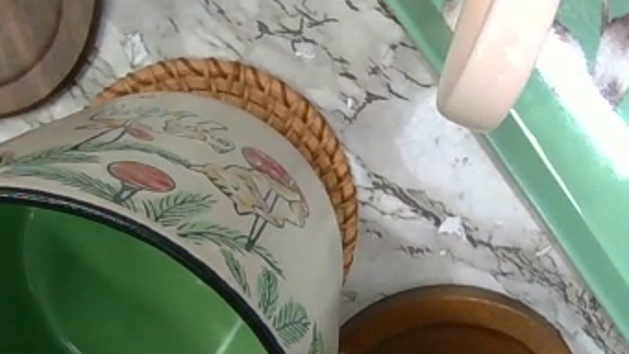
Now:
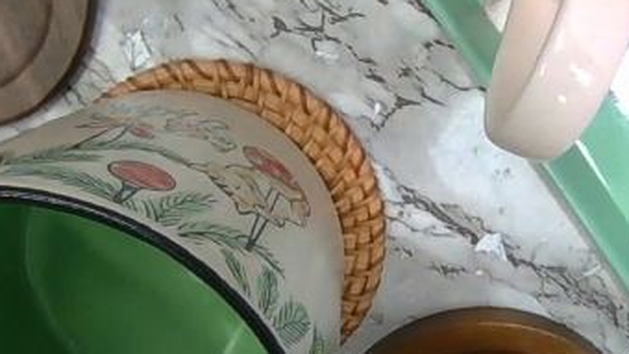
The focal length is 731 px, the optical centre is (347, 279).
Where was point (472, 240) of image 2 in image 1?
[435, 222]
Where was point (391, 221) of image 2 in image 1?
[362, 205]
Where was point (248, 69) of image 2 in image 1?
[235, 66]
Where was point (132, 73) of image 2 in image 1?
[131, 69]
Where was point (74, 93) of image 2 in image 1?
[79, 88]
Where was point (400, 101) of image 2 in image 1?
[370, 96]
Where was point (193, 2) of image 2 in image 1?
[187, 8]
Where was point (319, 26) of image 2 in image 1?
[298, 30]
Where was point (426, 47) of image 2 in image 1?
[392, 48]
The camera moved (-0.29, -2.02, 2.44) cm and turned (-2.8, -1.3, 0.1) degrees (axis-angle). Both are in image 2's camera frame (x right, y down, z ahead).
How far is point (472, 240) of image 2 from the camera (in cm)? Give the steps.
Same point in image 1: (435, 222)
Lens distortion: small
Without the rotation = (435, 222) rotated by (2.8, 1.3, -0.1) degrees = (452, 185)
Parallax in y = 185 − 240 = -55 px
Pixels from centre = 185 − 279 = -94 px
Depth = (focal length × move down − pixels from centre × move ahead) / parallax = (731 × (-2.02) − (-94) × 2.44) / (-55) = (-1476.62 − (-229.36)) / (-55) = -1247.26 / (-55) = 22.7 cm
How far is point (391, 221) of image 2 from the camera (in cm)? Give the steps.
Same point in image 1: (362, 205)
Lens distortion: small
Without the rotation = (362, 205) rotated by (2.8, 1.3, -0.1) degrees = (379, 169)
Parallax in y = 169 − 221 = -52 px
Pixels from centre = 169 − 279 = -110 px
Depth = (focal length × move down − pixels from centre × move ahead) / parallax = (731 × (-2.02) − (-110) × 2.44) / (-52) = (-1476.62 − (-268.4)) / (-52) = -1208.22 / (-52) = 23.2 cm
